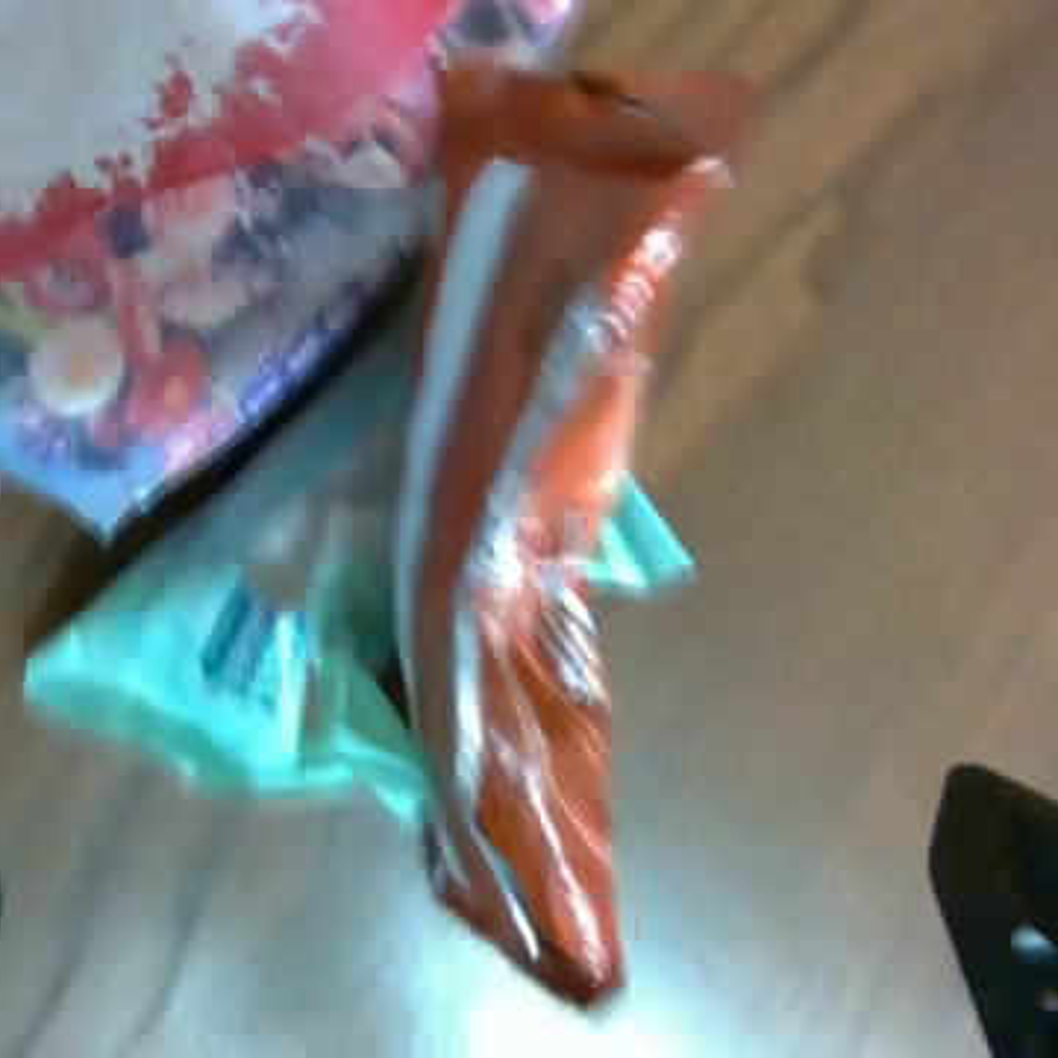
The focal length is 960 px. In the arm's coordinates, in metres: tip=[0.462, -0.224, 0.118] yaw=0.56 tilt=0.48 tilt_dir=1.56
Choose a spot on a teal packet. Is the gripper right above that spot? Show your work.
Teal packet: at (242, 662)
Spot straight below the gripper: (324, 714)
Gap right in the image ≈ -0.014 m
Gap up in the image ≈ 0.009 m
Image right, in the arm's axes = (cos(yaw), sin(yaw)) = (cos(0.56), sin(0.56)) = (0.847, 0.531)
Image up, in the arm's axes = (-sin(yaw), cos(yaw)) = (-0.531, 0.847)
Move = gap right * image right + gap up * image up = -0.014 * (0.847, 0.531) + 0.009 * (-0.531, 0.847) = (-0.017, 0.000) m
Goal = tip + move = (0.462, -0.224) + (-0.017, 0.000) = (0.445, -0.224) m
Distance to move = sqrt((-0.017)^2 + 0.000^2) = 0.017 m
Lined up (within 0.02 m)? 0.017 < 0.02, so yes
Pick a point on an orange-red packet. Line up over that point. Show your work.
Orange-red packet: at (518, 589)
Spot straight below the gripper: (324, 714)
Gap right in the image ≈ 0.028 m
Gap up in the image ≈ 0.022 m
Image right, in the arm's axes = (cos(yaw), sin(yaw)) = (cos(0.56), sin(0.56)) = (0.847, 0.531)
Image up, in the arm's axes = (-sin(yaw), cos(yaw)) = (-0.531, 0.847)
Move = gap right * image right + gap up * image up = 0.028 * (0.847, 0.531) + 0.022 * (-0.531, 0.847) = (0.012, 0.034) m
Goal = tip + move = (0.462, -0.224) + (0.012, 0.034) = (0.474, -0.190) m
Distance to move = sqrt(0.012^2 + 0.034^2) = 0.036 m
Lined up before the move (within 0.02 m)? 0.036 >= 0.02, so no
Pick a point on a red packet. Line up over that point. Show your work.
Red packet: at (66, 177)
Spot straight below the gripper: (324, 714)
Gap right in the image ≈ -0.040 m
Gap up in the image ≈ 0.083 m
Image right, in the arm's axes = (cos(yaw), sin(yaw)) = (cos(0.56), sin(0.56)) = (0.847, 0.531)
Image up, in the arm's axes = (-sin(yaw), cos(yaw)) = (-0.531, 0.847)
Move = gap right * image right + gap up * image up = -0.040 * (0.847, 0.531) + 0.083 * (-0.531, 0.847) = (-0.078, 0.049) m
Goal = tip + move = (0.462, -0.224) + (-0.078, 0.049) = (0.384, -0.175) m
Distance to move = sqrt((-0.078)^2 + 0.049^2) = 0.092 m
Lined up before the move (within 0.02 m)? 0.092 >= 0.02, so no
